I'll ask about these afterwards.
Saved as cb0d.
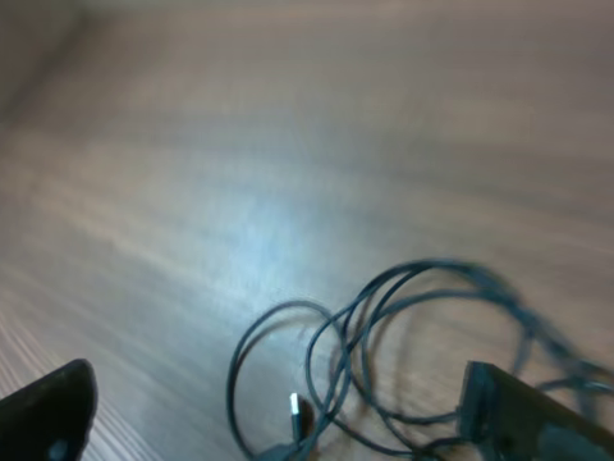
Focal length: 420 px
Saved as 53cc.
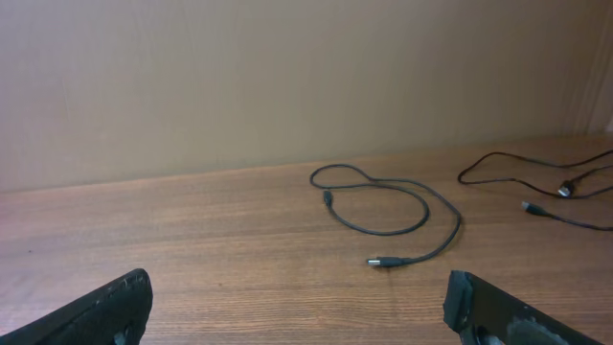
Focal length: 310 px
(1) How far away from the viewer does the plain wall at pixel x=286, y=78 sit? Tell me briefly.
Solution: Close to 0.579 metres.
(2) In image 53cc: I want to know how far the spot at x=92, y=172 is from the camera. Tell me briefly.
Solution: 0.681 metres, roughly.
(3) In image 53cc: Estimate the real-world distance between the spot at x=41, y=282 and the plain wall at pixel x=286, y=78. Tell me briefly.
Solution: ~0.479 metres
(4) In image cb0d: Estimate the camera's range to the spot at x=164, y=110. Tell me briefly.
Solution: It's 0.520 metres away.
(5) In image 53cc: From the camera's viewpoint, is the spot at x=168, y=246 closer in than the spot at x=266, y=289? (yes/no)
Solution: No
